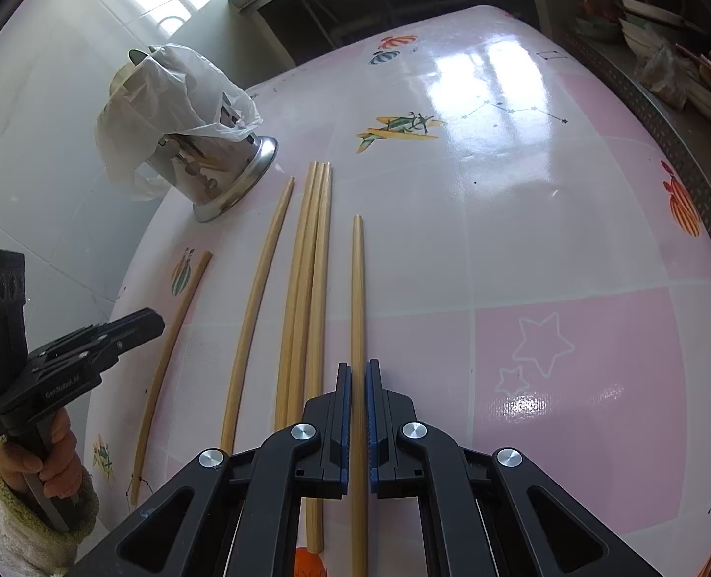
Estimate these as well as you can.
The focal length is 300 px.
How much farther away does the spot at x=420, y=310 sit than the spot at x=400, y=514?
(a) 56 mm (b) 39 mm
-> b
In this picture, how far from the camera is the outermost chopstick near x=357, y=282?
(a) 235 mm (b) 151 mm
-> b
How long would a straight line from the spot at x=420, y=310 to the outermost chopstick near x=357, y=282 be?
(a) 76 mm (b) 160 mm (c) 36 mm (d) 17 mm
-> c
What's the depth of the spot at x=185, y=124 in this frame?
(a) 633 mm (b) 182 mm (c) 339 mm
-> b
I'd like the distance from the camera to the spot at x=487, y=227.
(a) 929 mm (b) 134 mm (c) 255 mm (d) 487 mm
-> b
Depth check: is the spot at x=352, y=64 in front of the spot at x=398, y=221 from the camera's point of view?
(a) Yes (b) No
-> b
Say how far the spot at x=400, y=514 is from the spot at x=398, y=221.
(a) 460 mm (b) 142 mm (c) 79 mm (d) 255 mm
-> b
